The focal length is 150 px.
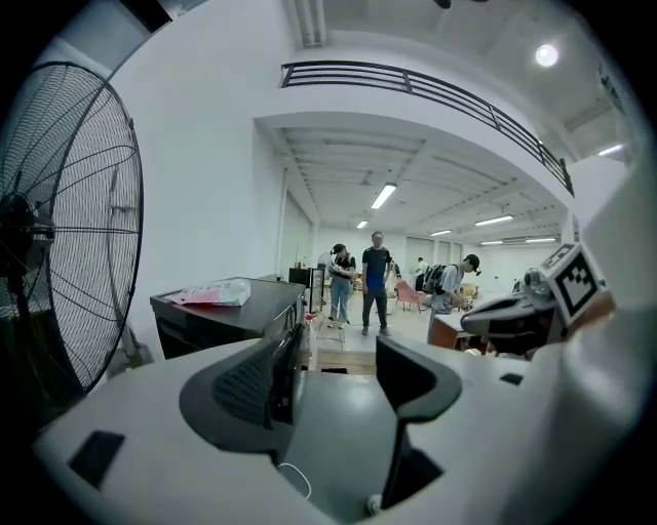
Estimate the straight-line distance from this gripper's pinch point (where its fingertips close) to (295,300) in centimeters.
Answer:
55.1

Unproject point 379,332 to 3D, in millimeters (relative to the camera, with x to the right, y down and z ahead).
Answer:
(981, 1358, 2752)

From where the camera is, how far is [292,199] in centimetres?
345.2

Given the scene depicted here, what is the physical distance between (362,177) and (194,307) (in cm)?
326.2

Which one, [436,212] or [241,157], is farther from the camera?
[436,212]

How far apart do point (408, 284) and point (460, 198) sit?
2578mm

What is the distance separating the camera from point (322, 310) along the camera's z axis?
3744 millimetres

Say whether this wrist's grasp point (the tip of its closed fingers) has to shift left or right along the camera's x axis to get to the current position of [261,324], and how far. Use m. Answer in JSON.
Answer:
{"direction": "left", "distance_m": 0.190}

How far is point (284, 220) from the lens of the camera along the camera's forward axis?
311.3 centimetres

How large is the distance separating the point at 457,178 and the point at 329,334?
370.5 cm

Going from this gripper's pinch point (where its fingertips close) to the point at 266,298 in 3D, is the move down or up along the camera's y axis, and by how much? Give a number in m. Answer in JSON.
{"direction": "down", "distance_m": 0.098}

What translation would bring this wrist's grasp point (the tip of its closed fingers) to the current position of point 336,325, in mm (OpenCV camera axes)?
(151, 1217, 2862)

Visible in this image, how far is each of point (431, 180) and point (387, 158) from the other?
1140 mm

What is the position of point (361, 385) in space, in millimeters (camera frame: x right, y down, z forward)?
(278, 1021, 1073)

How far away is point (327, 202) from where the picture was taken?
4546 millimetres

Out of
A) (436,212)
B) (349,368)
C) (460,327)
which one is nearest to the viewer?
(460,327)

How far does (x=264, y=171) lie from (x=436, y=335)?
2.860m

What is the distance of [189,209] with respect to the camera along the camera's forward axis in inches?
29.79

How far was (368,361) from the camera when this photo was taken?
1.636 meters

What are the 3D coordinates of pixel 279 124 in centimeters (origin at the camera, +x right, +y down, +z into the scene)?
(-51.7, -147.6, 128.8)

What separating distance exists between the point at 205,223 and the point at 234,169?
22.77 inches

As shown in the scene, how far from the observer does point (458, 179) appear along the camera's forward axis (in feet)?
7.137

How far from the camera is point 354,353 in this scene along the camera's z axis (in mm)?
1837

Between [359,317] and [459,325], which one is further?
[359,317]

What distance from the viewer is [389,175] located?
2.618m

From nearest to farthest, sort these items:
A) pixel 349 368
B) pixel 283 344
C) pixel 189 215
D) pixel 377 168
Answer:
pixel 283 344 → pixel 189 215 → pixel 349 368 → pixel 377 168

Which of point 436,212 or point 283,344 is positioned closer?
point 283,344
